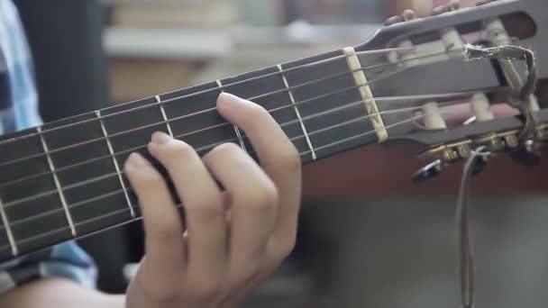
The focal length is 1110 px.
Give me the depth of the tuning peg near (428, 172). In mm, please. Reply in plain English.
The distance between the lens and the tuning peg near (428, 172) is 570 mm.

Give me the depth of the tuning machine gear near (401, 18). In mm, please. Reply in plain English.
The distance between the lens and the tuning machine gear near (401, 18) is 574 mm.

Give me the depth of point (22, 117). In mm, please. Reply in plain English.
The distance between the lens and point (22, 117) is 698 mm.

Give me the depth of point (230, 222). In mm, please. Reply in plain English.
The distance between the lens and point (230, 222) is 543 mm.

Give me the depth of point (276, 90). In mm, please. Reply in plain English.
The distance between the lens and point (276, 90) is 560 mm.

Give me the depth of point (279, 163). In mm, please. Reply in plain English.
The distance between the lens and point (279, 163) is 541 mm.

